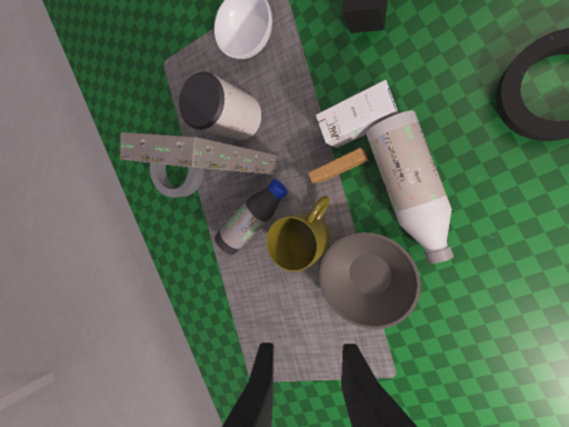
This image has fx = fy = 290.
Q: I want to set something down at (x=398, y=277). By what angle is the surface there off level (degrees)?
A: 42°
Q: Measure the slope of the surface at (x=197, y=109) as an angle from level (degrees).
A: 0°
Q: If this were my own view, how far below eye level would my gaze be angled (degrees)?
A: 66°
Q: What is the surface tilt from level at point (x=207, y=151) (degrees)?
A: 90°
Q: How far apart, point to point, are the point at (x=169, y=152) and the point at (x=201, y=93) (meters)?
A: 0.123 metres
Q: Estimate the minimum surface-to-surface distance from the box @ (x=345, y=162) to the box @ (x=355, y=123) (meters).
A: 0.021 metres
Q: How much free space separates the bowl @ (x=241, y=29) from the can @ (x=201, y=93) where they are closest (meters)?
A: 0.043 metres
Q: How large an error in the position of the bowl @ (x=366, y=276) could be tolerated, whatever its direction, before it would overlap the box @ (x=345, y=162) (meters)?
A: 0.085 metres
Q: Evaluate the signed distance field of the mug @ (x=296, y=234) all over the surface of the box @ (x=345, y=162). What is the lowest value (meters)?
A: 0.023 metres
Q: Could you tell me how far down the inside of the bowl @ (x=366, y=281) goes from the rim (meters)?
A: 0.033 metres
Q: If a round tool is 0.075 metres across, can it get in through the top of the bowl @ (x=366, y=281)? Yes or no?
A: yes
